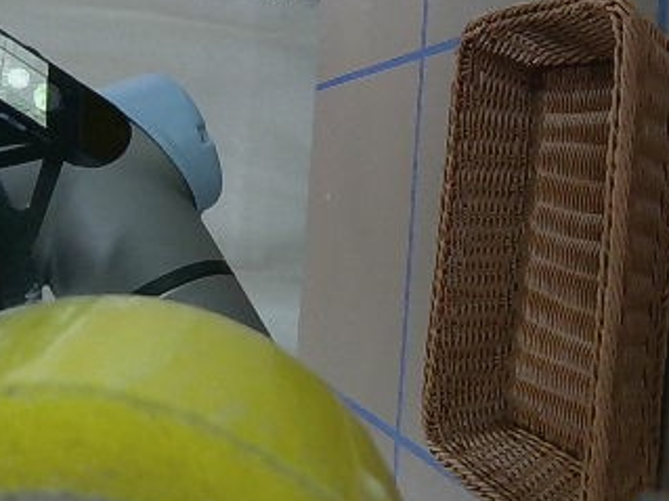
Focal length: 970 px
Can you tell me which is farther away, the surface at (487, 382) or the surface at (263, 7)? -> surface at (263, 7)
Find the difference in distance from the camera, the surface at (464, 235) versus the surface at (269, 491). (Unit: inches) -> 26.3
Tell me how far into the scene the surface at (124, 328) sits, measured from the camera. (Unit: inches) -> 5.2
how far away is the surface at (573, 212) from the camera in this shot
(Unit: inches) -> 27.8
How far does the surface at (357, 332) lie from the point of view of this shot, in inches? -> 46.4
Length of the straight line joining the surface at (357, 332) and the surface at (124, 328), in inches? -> 41.4
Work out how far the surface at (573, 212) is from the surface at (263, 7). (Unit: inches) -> 53.6
